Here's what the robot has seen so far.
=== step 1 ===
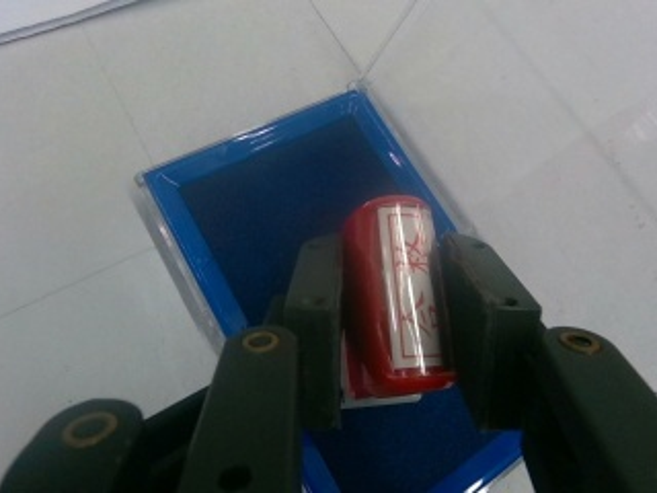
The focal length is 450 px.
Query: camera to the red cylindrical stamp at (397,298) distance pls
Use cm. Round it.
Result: 9 cm
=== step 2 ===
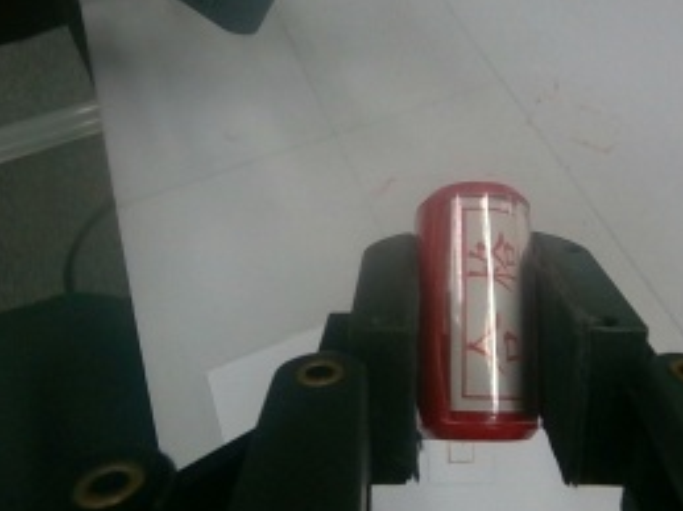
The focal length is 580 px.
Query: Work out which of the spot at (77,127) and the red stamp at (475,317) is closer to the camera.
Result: the red stamp at (475,317)
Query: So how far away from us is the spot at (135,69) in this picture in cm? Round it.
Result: 33 cm
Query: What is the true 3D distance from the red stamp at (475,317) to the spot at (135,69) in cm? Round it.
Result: 29 cm
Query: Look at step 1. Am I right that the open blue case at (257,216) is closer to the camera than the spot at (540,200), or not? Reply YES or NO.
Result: YES
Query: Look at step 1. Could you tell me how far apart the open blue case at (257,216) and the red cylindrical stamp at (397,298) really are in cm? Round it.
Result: 7 cm
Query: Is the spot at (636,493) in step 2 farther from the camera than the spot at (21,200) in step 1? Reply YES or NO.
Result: NO
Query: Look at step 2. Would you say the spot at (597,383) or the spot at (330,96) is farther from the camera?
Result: the spot at (330,96)
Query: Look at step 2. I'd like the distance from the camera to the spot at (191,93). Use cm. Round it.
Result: 31 cm
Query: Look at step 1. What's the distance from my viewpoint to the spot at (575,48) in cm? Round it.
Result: 21 cm
